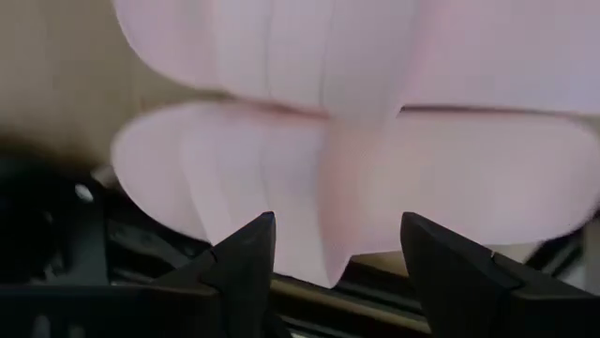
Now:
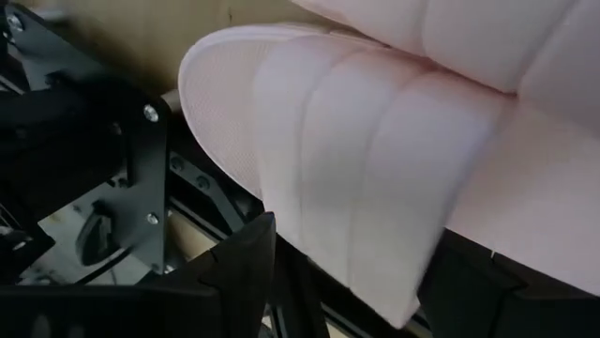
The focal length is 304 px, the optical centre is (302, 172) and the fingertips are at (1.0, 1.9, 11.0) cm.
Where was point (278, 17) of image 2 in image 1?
[178, 96]
